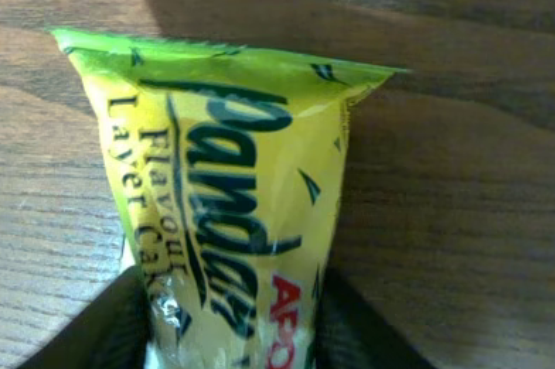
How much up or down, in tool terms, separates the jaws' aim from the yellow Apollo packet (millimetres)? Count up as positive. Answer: 44
